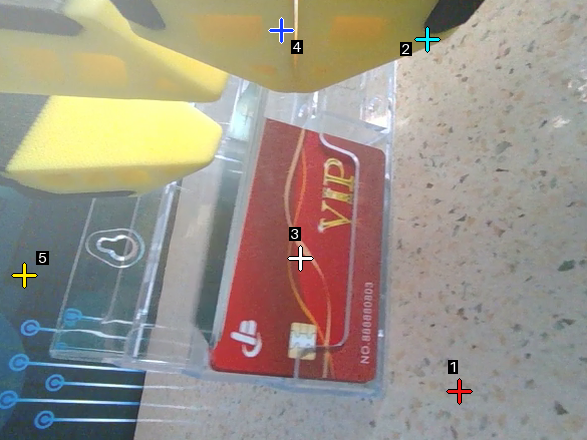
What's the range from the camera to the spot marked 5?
45.6 cm
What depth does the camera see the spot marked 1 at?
10.4 cm
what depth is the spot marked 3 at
13.7 cm
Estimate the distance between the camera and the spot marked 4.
6.2 cm
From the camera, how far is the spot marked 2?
6.4 cm
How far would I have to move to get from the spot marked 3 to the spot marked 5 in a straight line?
45.1 cm
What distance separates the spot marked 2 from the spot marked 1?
8.9 cm
